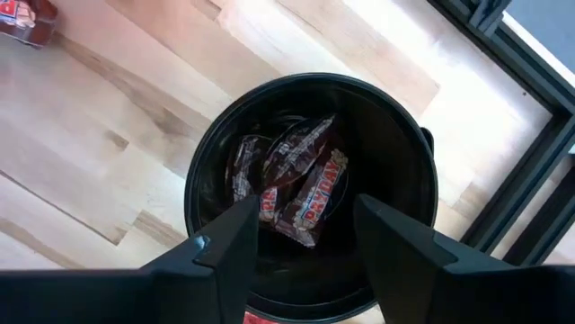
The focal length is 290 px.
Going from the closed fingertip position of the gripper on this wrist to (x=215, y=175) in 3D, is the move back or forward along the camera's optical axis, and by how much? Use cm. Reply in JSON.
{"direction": "forward", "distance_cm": 8.7}

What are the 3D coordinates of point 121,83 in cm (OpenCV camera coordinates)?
(-14.6, -6.9, 25.7)

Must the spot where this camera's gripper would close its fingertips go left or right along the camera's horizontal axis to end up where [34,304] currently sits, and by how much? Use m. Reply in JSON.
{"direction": "left", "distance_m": 0.040}

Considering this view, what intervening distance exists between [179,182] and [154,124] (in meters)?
0.056

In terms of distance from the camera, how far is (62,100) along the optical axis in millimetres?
253

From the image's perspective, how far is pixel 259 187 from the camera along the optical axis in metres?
0.225

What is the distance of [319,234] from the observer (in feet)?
0.840

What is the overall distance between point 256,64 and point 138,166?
14.2 cm

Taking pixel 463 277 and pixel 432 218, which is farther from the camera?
pixel 432 218

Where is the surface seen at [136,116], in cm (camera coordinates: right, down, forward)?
(-13.5, -4.0, 26.1)

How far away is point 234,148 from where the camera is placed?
0.223m

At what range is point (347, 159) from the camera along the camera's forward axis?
26.0 centimetres

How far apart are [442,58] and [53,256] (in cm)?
41.0

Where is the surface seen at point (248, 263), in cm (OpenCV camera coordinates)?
(-1.1, 3.0, 8.5)

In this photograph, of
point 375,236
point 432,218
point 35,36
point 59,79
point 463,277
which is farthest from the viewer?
point 59,79

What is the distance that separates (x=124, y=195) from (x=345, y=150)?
205 mm

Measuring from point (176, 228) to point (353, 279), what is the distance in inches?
6.68

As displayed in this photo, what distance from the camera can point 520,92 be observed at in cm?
29.4

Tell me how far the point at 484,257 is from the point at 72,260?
0.323 meters

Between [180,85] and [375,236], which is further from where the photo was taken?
[180,85]

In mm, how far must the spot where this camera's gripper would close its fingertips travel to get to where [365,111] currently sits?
104

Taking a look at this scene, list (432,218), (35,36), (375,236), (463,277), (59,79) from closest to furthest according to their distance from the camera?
(463,277), (375,236), (432,218), (35,36), (59,79)

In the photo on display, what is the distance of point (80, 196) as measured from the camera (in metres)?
0.263

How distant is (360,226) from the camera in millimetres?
101

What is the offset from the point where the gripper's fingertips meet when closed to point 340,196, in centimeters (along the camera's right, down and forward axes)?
(3.7, 1.3, 15.3)

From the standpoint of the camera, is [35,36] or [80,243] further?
[80,243]

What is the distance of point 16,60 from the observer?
0.247 m
